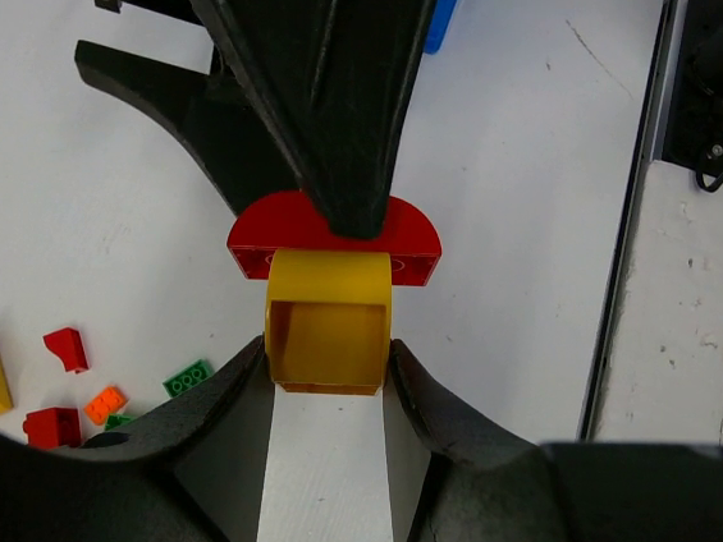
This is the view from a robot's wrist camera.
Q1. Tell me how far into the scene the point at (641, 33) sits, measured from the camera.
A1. Approximately 48.4 cm.

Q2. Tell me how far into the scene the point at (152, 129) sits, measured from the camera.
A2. Approximately 42.1 cm.

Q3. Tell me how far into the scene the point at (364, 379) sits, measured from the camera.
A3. Approximately 13.4 cm.

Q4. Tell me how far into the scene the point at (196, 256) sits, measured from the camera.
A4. Approximately 39.0 cm.

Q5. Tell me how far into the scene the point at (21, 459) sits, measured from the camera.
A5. Approximately 3.8 cm.

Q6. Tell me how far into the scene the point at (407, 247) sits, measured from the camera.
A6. Approximately 14.7 cm.

